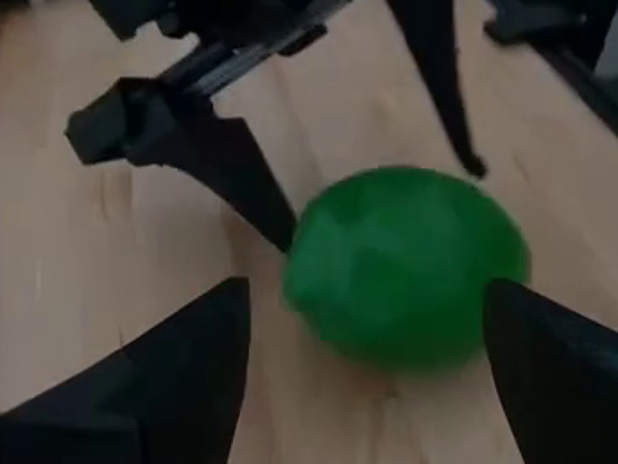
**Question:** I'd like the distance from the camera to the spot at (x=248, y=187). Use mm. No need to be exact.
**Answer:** Approximately 232 millimetres.

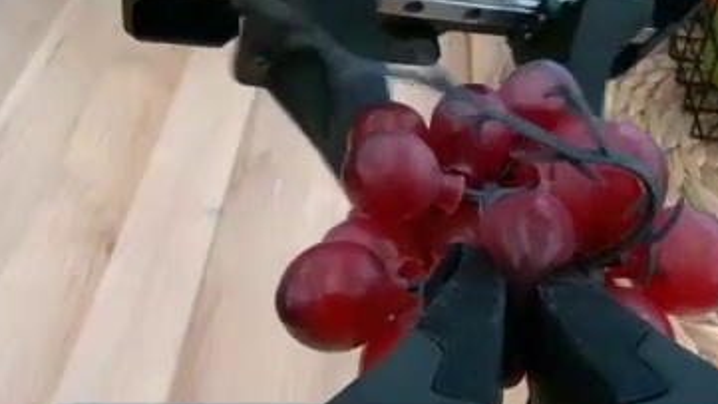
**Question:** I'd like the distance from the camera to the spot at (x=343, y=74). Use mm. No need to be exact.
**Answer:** Approximately 164 millimetres.

